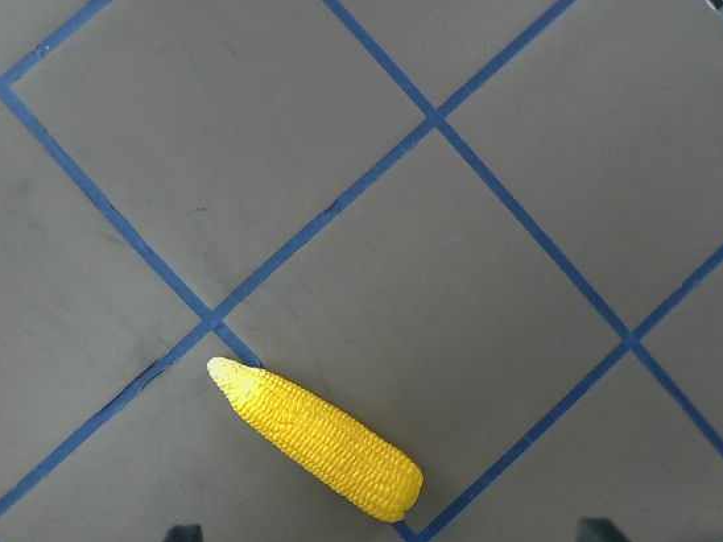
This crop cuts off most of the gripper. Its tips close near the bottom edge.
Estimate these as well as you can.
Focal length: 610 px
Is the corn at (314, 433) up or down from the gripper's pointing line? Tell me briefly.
The gripper should go down.
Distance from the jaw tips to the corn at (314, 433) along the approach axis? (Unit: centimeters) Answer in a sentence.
The corn at (314, 433) lies ahead of the gripper tips, along the gripper axis, by 27.4 centimetres.
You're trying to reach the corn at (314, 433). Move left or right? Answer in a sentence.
Compared with the jaws, the corn at (314, 433) is off to the left.
